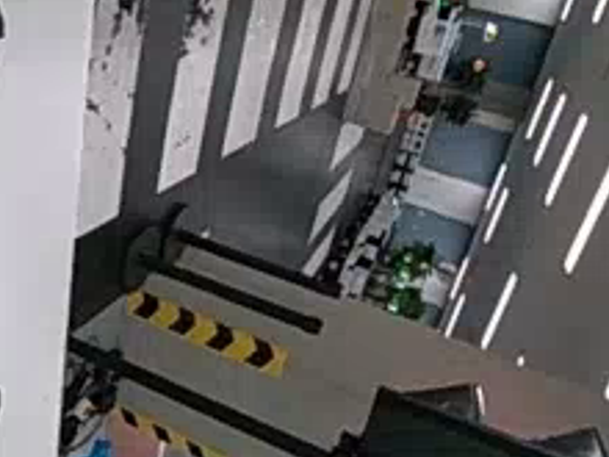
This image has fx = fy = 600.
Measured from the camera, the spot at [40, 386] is 72.4 cm away.
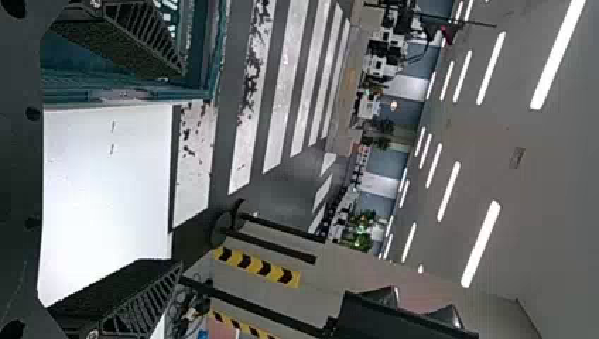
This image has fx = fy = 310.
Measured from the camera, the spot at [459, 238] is 471.3 cm away.
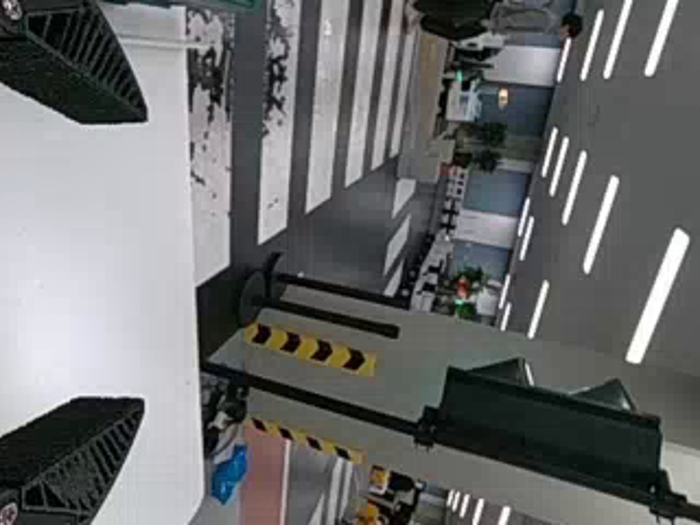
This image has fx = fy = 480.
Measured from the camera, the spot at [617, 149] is 607.5 cm away.
